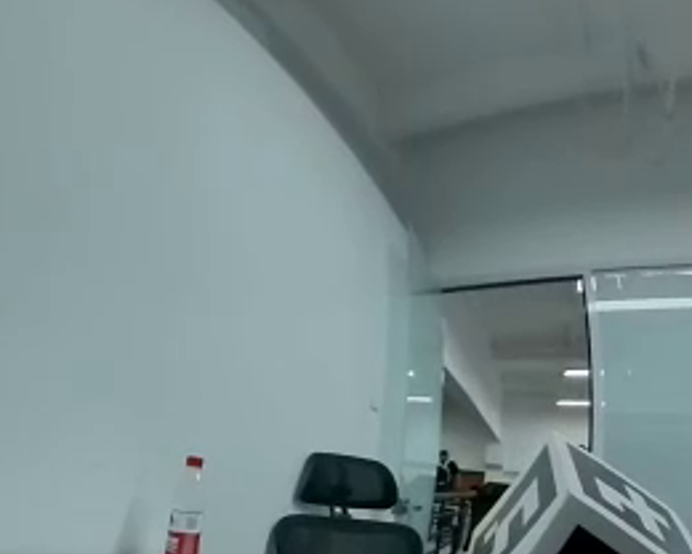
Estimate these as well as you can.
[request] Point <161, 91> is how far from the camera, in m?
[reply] 0.944 meters.
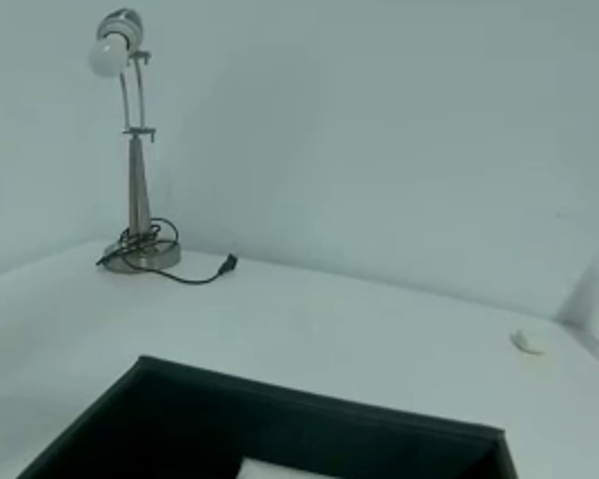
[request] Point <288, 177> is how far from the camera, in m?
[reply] 0.657 meters.
